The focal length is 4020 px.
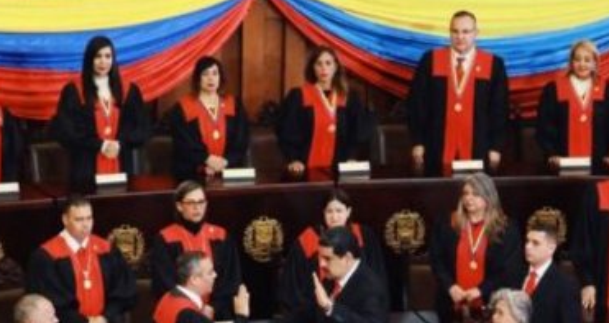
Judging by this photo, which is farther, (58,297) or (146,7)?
(146,7)

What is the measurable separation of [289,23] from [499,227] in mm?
4267

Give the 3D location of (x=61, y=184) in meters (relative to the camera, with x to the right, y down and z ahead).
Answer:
(-1.15, 0.11, 18.94)

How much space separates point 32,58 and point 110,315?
3.53 m

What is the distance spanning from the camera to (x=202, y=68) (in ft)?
63.3

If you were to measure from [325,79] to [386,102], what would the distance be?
241 centimetres

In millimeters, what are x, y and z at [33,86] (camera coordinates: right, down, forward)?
(-1389, -387, 20592)

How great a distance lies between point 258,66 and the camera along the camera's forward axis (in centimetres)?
2177

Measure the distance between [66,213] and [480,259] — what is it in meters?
1.93

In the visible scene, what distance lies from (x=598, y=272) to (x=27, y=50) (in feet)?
11.7

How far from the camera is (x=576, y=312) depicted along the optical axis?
1685cm

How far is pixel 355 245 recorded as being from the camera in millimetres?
16272

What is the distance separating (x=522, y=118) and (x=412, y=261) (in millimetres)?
2880

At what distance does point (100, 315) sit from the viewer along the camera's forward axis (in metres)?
17.3

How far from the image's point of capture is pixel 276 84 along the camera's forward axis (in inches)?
859

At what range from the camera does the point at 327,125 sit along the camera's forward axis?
19.9 m

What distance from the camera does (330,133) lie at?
65.4 ft

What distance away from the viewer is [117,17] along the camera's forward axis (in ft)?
68.8

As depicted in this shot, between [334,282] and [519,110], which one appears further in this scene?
[519,110]

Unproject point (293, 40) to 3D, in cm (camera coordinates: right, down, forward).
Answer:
(-6, -66, 2185)

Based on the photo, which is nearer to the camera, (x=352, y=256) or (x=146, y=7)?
(x=352, y=256)
